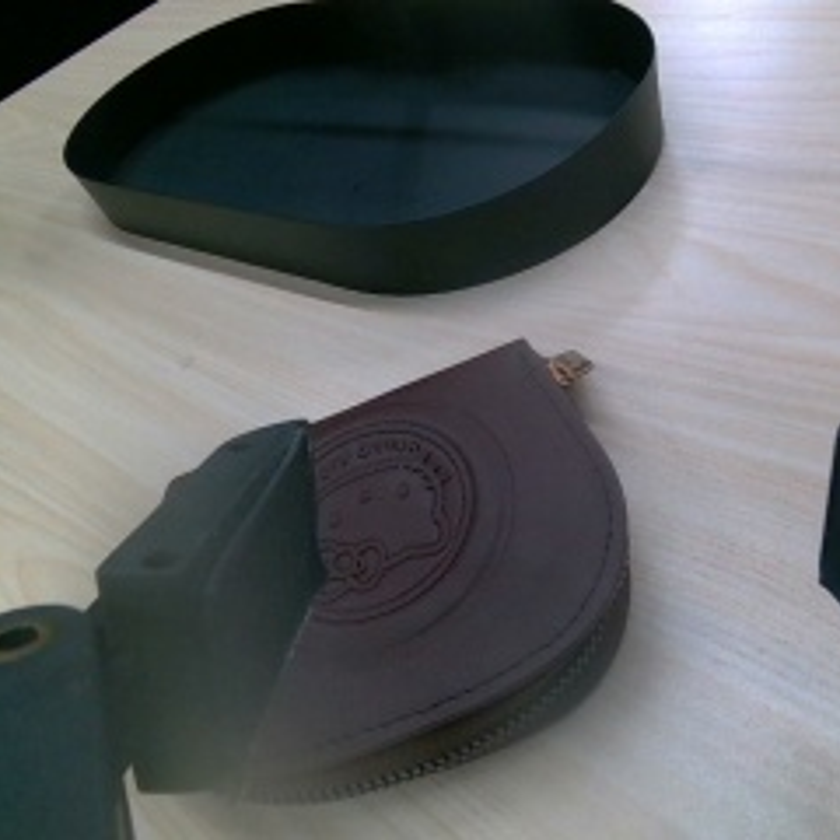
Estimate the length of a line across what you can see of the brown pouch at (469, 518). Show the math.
Actual size ~ 9.6 cm
Opposite edges: (419, 774), (504, 348)
Apparent size = sqrt((504 - 419)**2 + (774 - 348)**2) = 434 px
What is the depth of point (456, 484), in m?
0.16
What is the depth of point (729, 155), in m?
0.26
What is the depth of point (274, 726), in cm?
14.1
